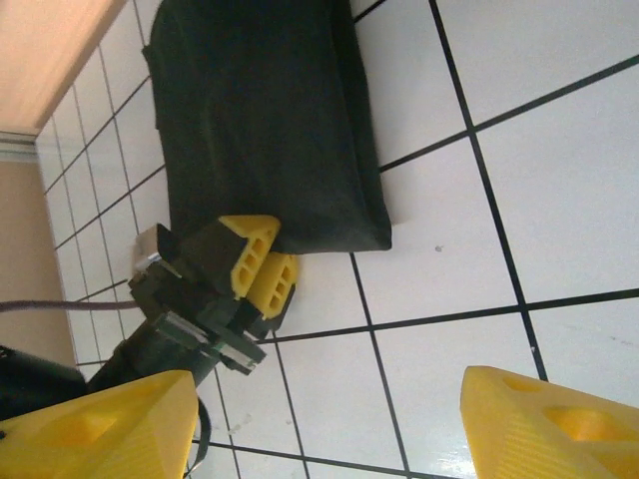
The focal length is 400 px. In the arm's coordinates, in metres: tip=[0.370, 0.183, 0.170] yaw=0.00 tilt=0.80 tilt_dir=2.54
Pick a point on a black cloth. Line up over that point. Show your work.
Black cloth: at (261, 90)
Spot straight below the gripper: (515, 294)
Offset right in the picture ~ -0.160 m
Offset up in the picture ~ 0.138 m
Picture right, in the arm's axes = (cos(yaw), sin(yaw)) = (cos(0.00), sin(0.00)) = (1.000, 0.000)
Picture up, in the arm's axes = (-sin(yaw), cos(yaw)) = (0.000, 1.000)
Move = offset right * picture right + offset up * picture up = -0.160 * (1.000, 0.000) + 0.138 * (0.000, 1.000) = (-0.160, 0.138) m
New position = tip + move = (0.370, 0.183) + (-0.160, 0.138) = (0.210, 0.321) m
Length of the move = sqrt((-0.160)**2 + 0.138**2) = 0.211 m
Lined up already (within 0.02 m)? 0.211 >= 0.02, so no
